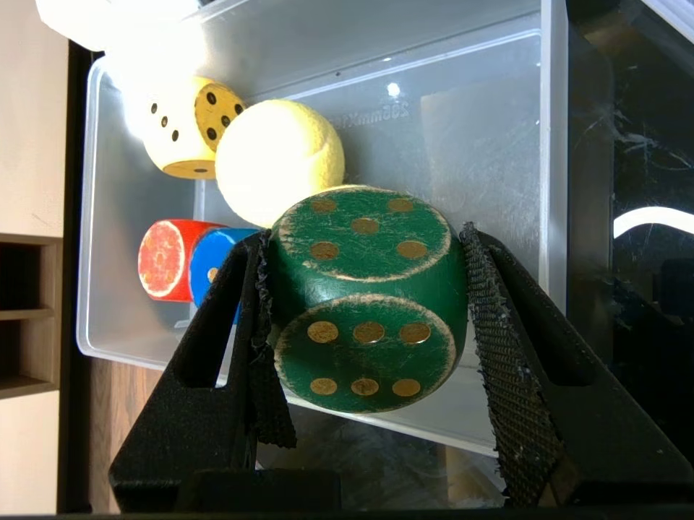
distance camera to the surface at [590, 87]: 194 mm
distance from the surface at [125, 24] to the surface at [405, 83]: 196 mm
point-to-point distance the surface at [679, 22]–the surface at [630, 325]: 111 mm
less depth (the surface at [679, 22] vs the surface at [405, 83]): The surface at [679, 22]
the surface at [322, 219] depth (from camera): 115 mm
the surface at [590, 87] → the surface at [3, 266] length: 1237 mm
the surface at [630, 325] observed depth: 184 mm
